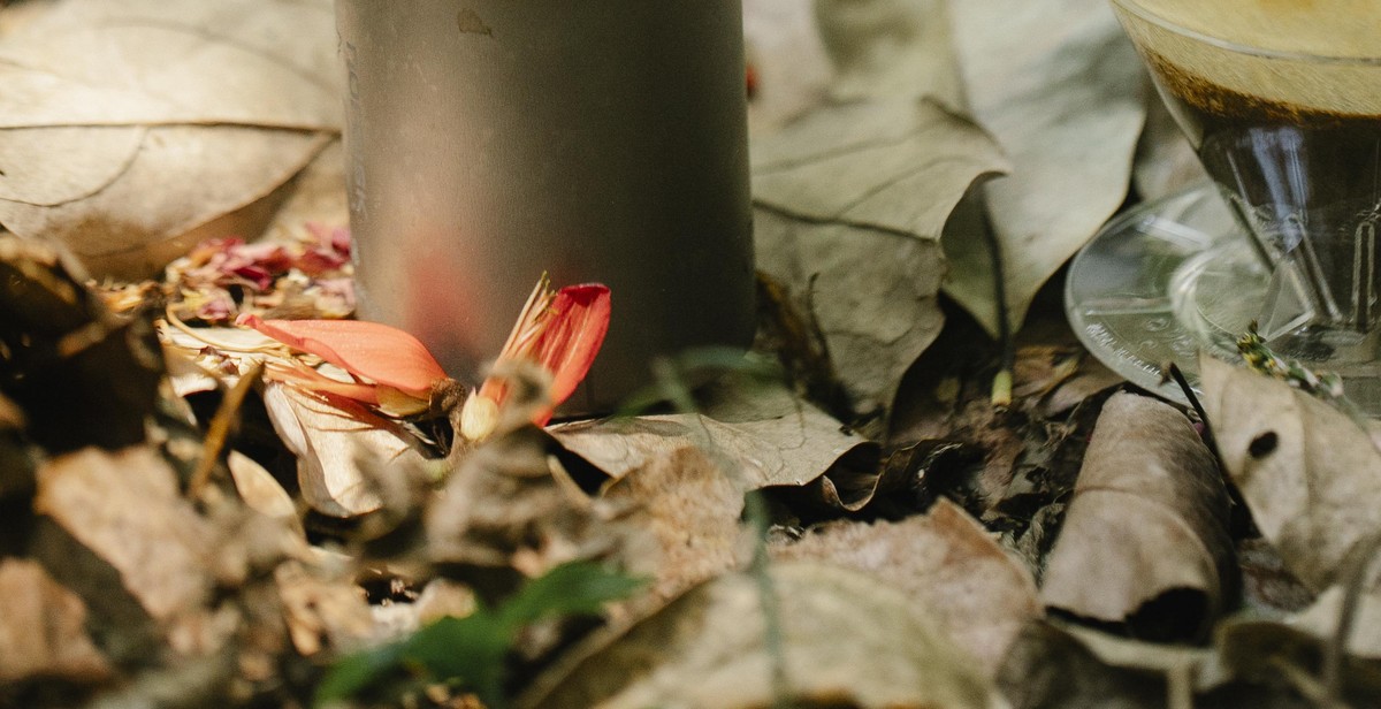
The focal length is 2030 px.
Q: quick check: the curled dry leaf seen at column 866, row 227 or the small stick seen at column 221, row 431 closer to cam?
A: small stick
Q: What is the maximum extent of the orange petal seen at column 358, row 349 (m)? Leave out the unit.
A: 0.037
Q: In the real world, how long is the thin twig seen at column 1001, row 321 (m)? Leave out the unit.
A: 0.038
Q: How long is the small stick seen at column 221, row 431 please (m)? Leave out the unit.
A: 0.022
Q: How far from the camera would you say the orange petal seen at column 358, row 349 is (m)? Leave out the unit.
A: 0.360
